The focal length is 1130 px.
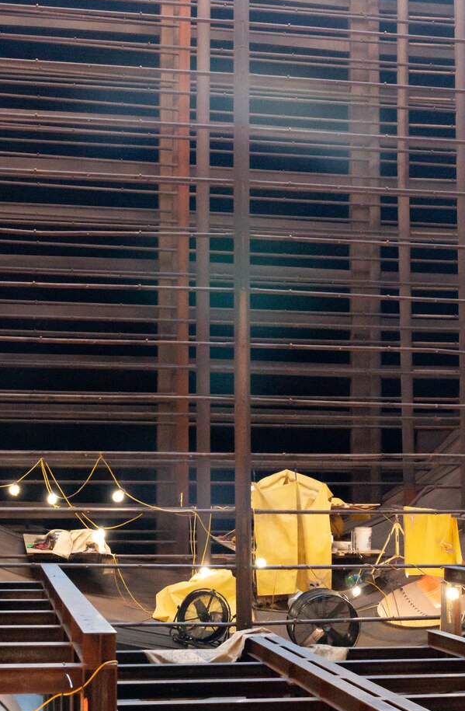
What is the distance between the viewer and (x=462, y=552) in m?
11.9

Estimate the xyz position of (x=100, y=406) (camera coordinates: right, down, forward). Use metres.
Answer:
(-1.83, 0.70, 15.57)

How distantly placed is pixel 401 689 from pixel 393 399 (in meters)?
8.39

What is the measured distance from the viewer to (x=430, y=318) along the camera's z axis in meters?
15.5

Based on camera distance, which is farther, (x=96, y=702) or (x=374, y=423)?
(x=374, y=423)

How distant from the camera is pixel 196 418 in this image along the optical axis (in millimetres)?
13724

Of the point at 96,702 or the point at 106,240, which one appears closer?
the point at 96,702

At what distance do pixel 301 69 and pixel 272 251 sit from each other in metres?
2.67

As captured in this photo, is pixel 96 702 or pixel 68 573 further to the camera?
pixel 68 573

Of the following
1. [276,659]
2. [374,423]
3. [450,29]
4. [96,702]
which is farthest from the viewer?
[450,29]

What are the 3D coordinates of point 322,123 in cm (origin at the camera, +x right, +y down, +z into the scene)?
(132, -340, 1671)

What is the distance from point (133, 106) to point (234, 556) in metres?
6.54

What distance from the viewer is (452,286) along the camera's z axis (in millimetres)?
14219

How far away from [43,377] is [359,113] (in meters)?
6.00

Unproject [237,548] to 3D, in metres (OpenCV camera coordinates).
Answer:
(0.04, 1.55, 9.09)

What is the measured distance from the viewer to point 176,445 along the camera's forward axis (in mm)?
13135

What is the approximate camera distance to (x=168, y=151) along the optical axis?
1432 centimetres

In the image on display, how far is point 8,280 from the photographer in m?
12.8

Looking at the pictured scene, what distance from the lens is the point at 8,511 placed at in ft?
39.0

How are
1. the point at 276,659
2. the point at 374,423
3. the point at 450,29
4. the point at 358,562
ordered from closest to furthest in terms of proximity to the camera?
the point at 276,659 < the point at 358,562 < the point at 374,423 < the point at 450,29

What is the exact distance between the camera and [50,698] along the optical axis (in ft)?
17.1

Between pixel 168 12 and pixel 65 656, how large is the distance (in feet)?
41.5

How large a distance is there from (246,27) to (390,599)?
5.57 meters
